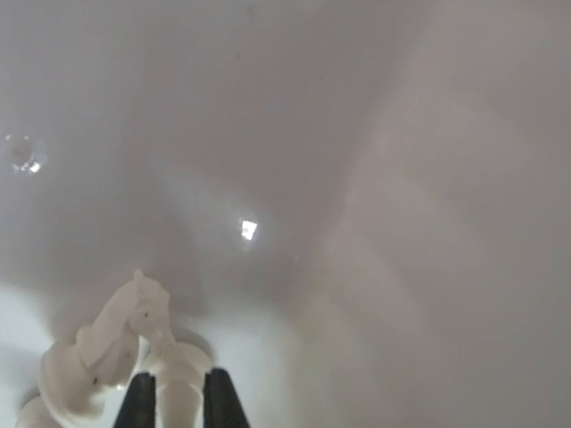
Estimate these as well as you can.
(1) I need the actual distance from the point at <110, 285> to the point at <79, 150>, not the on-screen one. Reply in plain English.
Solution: It's about 3.2 cm.
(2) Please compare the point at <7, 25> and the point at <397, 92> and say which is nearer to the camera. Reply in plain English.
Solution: The point at <7, 25> sits closer.
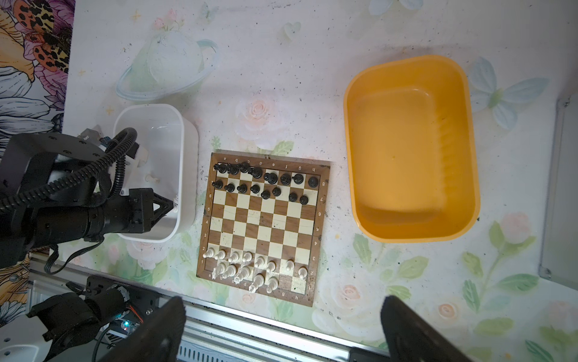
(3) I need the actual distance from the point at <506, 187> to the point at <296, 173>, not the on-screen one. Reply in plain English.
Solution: It's about 33.3 cm.
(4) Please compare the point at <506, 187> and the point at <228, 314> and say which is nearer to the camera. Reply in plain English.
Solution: The point at <506, 187> sits closer.
